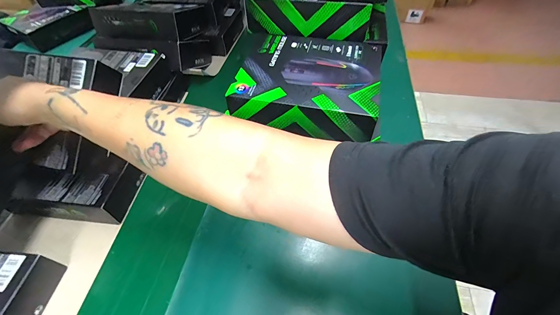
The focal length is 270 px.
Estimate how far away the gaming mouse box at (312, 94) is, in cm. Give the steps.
Endpoints: (225, 93), (378, 108)
Real size ≈ 21.4 cm
Size in the image = √((378 − 225)² + (108 − 93)²) = 154 px
Depth = focal length × real size / size in the image = 270 × 21.4 / 154 = 37.5 cm
